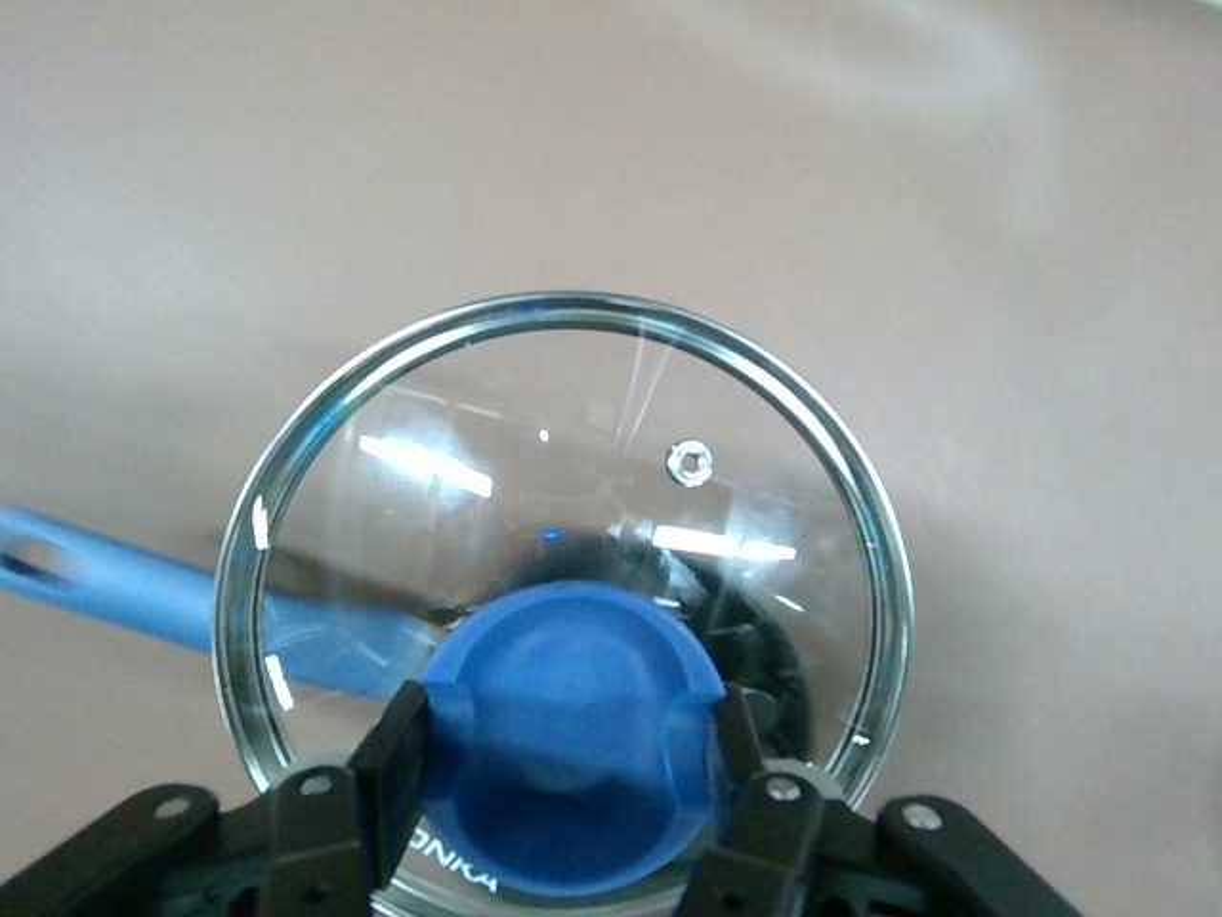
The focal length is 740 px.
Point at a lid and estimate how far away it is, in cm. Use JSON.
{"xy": [520, 444], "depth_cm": 20.4}
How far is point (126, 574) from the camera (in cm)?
26.7
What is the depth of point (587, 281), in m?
0.379
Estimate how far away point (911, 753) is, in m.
0.409
